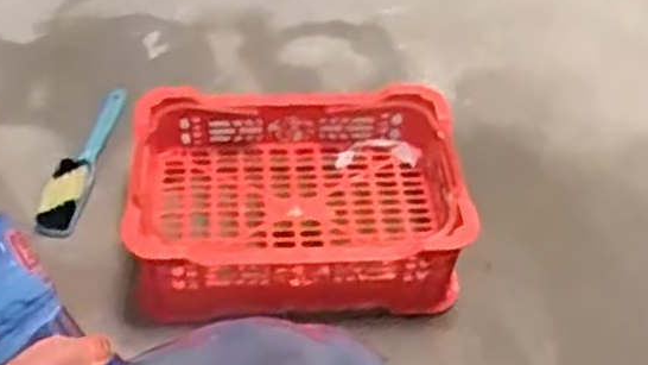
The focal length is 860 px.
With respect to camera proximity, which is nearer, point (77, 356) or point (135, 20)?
point (77, 356)

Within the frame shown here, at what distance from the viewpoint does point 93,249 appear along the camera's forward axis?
2.991 ft

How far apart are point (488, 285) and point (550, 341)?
0.269 ft

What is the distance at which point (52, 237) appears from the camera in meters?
0.911

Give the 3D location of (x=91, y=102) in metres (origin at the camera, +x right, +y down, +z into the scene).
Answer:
(-0.298, -0.102, 1.100)

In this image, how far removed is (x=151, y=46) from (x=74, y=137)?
16.6 cm

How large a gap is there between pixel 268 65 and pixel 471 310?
0.448m

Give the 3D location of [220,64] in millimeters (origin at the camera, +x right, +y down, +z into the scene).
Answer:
(-137, -155, 1135)

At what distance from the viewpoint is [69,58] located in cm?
110.0

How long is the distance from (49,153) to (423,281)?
428mm

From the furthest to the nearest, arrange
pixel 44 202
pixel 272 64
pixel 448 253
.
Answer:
pixel 272 64
pixel 44 202
pixel 448 253

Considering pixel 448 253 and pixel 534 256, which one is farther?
pixel 534 256

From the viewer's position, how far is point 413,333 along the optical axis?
2.808ft

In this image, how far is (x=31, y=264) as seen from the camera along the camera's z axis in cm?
37.7

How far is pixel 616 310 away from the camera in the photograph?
894 mm

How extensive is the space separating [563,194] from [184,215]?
432 mm

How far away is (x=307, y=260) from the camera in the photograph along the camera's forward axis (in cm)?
83.0

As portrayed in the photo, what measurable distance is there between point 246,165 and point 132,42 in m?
0.310

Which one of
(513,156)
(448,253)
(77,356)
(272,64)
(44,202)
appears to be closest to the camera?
(77,356)

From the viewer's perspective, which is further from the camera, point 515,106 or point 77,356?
point 515,106

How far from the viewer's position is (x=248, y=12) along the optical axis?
3.888ft

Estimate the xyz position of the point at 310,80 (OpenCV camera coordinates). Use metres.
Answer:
(-0.017, -0.128, 1.086)

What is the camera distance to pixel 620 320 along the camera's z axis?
88.7cm
